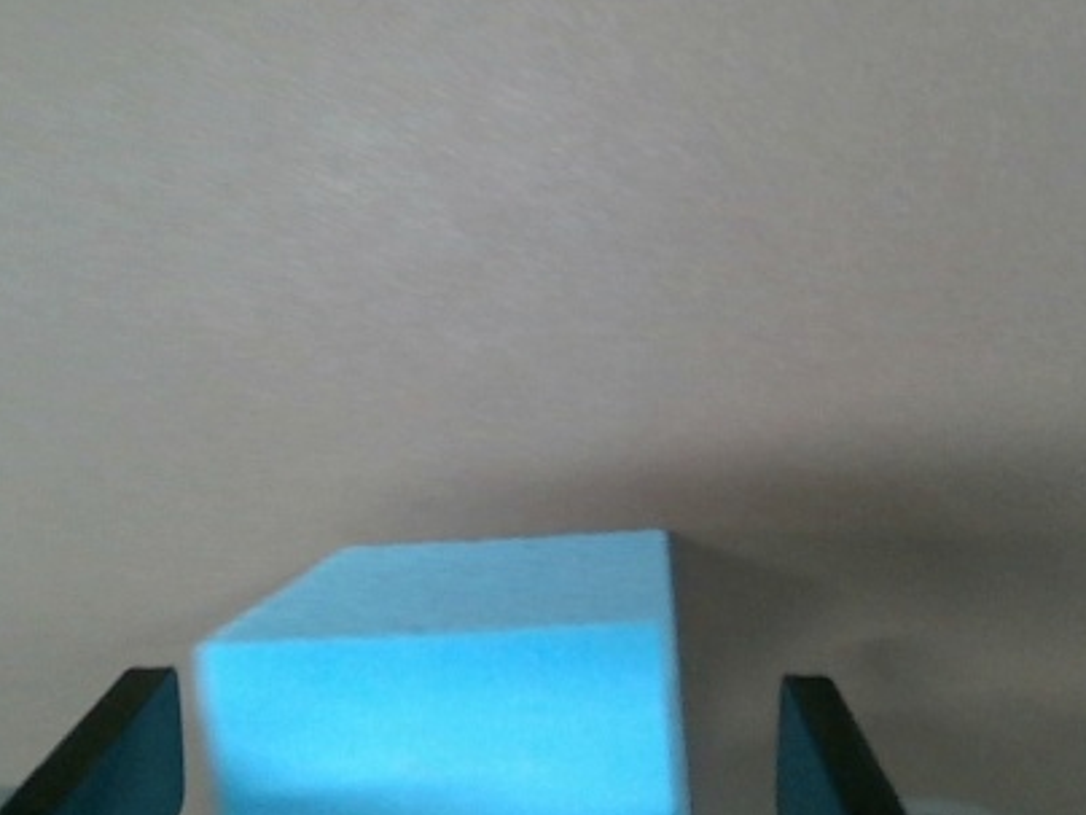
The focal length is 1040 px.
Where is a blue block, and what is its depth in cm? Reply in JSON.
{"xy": [444, 746], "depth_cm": 12.4}
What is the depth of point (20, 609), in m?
0.19
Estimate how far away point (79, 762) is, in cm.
12.2
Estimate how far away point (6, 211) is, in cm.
19.6
